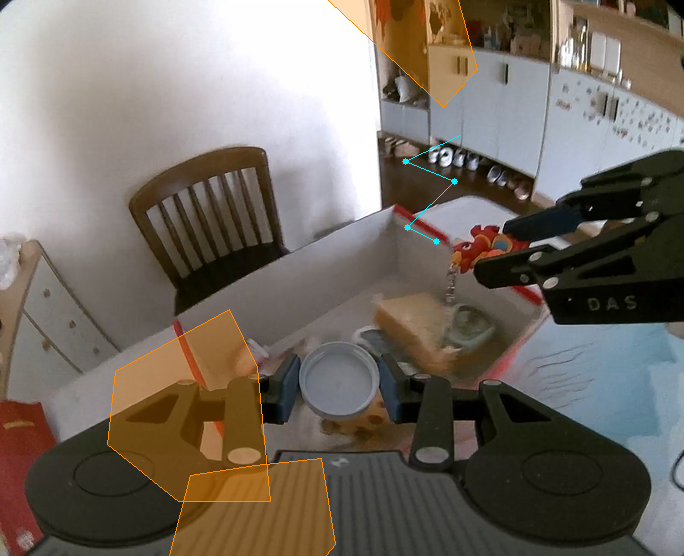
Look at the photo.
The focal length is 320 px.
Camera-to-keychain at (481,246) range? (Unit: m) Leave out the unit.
0.18
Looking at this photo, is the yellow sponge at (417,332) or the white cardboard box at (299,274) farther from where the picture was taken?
white cardboard box
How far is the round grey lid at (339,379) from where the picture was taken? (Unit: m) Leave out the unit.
0.15
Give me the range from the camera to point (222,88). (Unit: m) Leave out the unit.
0.78
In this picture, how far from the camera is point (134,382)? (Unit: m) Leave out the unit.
0.35
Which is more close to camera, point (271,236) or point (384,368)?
point (384,368)
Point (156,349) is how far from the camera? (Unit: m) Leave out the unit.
0.39
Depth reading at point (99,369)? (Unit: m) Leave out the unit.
0.37
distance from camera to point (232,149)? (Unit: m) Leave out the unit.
0.88
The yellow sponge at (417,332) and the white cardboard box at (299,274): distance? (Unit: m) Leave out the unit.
0.14
